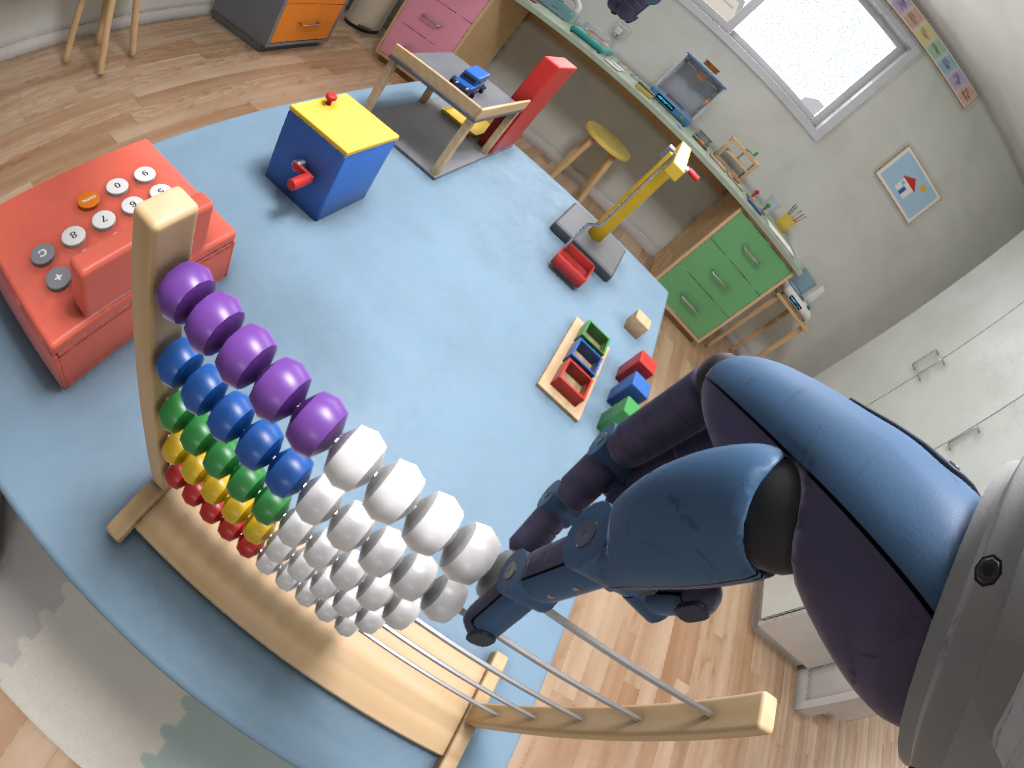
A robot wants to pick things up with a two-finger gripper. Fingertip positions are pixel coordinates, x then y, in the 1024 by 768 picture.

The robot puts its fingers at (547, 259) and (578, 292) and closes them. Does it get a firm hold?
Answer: Yes

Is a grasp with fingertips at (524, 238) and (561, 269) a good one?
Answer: No

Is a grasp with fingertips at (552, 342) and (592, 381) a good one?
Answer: Yes

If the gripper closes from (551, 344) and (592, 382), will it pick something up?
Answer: Yes

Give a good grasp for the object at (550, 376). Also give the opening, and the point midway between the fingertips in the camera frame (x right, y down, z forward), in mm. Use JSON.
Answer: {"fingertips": [[548, 357], [591, 397]], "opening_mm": 90, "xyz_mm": [86, -9, 707]}

